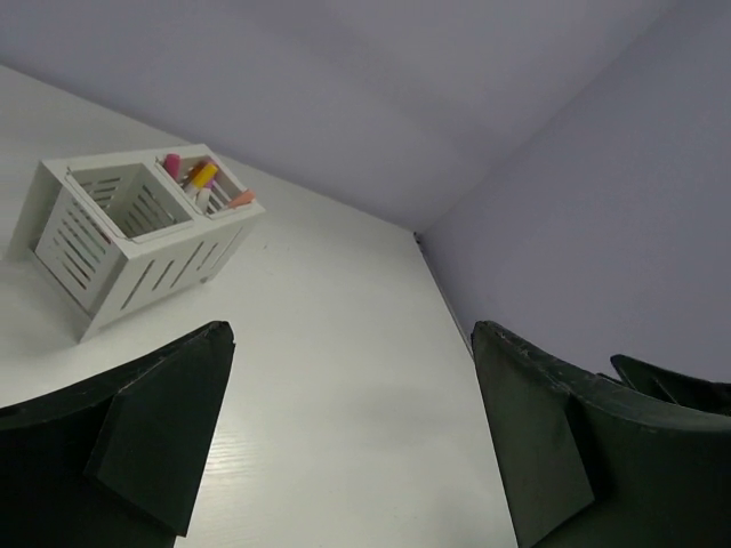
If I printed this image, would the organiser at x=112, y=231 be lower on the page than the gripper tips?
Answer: No.
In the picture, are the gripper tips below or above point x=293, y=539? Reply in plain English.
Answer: In the picture, the gripper tips are above point x=293, y=539.
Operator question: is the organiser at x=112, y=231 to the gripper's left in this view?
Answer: yes
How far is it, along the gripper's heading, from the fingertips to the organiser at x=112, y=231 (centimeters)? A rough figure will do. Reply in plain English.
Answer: The along-axis distance from the fingertips to the organiser at x=112, y=231 works out to 17 centimeters.
